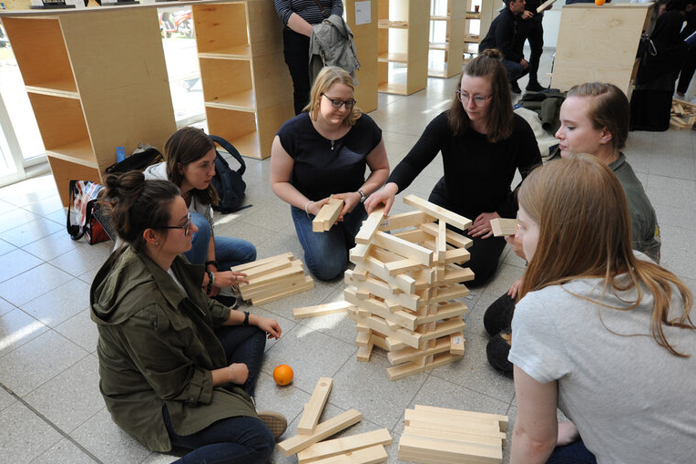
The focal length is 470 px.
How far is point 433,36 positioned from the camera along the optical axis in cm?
1122

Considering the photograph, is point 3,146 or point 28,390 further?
point 3,146

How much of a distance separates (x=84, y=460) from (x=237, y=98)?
13.3 feet

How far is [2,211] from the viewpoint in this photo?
3.95 meters

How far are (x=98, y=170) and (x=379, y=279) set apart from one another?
8.53 ft

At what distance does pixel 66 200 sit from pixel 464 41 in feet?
24.3

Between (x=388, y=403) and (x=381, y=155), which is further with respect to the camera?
(x=381, y=155)

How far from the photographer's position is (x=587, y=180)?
1108 millimetres

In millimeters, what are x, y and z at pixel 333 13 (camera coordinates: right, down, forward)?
(-139, -2143, 4628)

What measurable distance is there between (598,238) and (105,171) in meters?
3.51

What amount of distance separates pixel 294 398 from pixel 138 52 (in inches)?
116

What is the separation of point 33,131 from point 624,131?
5.67 metres

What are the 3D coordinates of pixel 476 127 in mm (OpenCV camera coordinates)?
(725, -589, 2663)

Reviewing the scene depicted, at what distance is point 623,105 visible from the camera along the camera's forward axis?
192 cm

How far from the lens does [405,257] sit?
2.12 meters

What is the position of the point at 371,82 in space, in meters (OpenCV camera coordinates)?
(0.31, -2.01, 6.36)

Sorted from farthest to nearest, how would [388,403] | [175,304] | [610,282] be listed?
1. [388,403]
2. [175,304]
3. [610,282]

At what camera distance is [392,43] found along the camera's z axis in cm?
910

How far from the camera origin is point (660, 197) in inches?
156

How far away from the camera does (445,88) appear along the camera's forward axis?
7.71m

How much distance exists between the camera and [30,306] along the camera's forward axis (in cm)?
275

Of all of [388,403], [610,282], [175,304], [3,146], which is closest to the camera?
[610,282]
